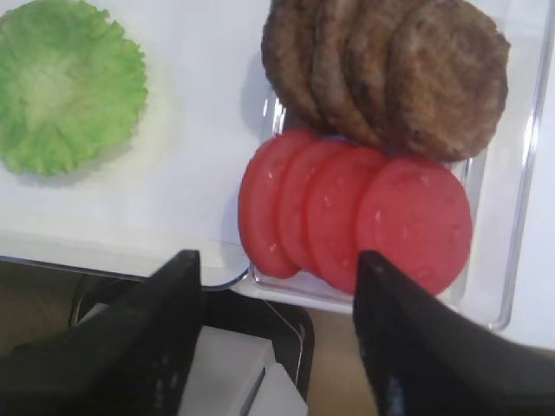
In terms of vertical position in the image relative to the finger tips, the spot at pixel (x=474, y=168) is further up.
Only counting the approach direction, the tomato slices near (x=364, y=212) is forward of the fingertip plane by 10 centimetres.
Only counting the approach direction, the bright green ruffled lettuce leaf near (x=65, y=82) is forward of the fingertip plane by 18 centimetres.
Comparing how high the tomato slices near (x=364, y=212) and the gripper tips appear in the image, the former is higher.
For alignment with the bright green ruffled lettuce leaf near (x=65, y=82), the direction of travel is left.
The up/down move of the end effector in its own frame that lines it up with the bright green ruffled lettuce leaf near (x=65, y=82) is 3 centimetres up.
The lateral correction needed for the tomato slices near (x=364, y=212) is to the right.
